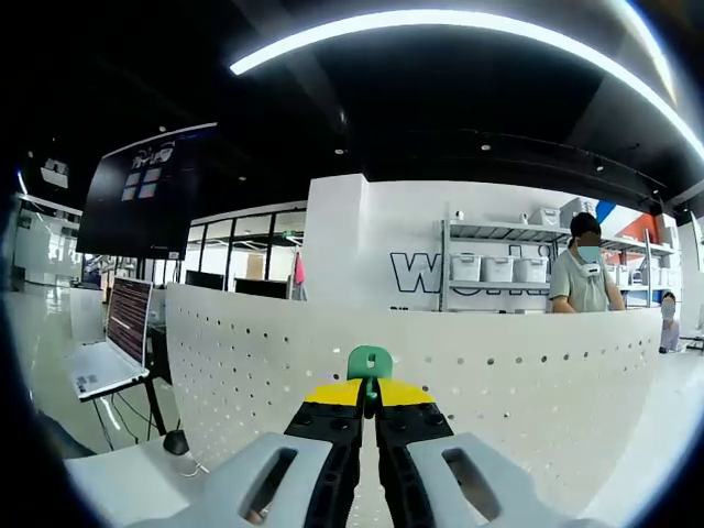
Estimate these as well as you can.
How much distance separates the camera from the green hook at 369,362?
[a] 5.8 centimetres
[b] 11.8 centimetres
b
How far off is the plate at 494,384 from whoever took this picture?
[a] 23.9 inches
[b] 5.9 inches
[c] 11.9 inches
b
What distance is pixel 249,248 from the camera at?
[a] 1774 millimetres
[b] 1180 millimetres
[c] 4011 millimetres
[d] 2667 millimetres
c
